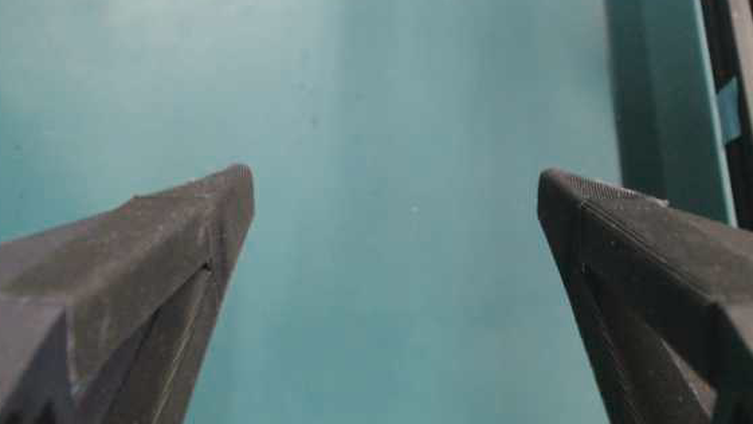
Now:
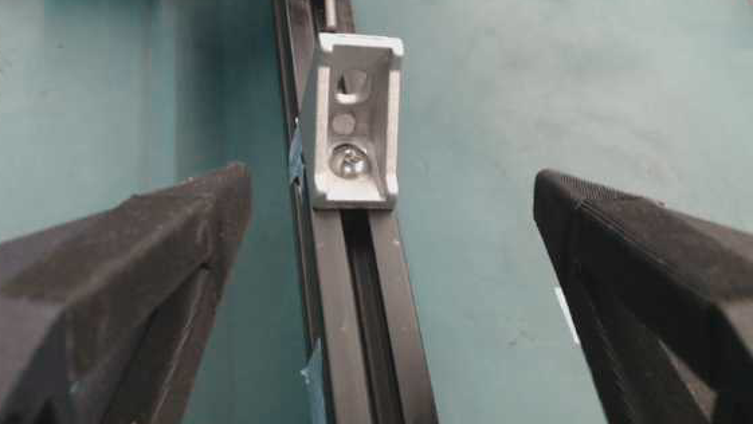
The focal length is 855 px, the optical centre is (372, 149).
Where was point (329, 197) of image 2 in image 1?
out of view
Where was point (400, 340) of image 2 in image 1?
out of view
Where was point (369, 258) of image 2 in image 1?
out of view
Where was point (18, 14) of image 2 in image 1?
out of view
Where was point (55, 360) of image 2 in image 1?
on the gripper
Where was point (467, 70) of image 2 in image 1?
out of view
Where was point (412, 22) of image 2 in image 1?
out of view
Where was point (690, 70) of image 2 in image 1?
out of view
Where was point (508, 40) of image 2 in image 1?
out of view
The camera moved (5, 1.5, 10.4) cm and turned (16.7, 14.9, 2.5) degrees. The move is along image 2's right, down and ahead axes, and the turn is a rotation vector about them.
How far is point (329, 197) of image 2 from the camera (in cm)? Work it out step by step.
Match in image 1: out of view, so can't triangulate
Depth by eye ≈ 18.4 cm
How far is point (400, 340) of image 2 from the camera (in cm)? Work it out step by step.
Match in image 1: out of view, so can't triangulate
Depth by eye ≈ 16.5 cm
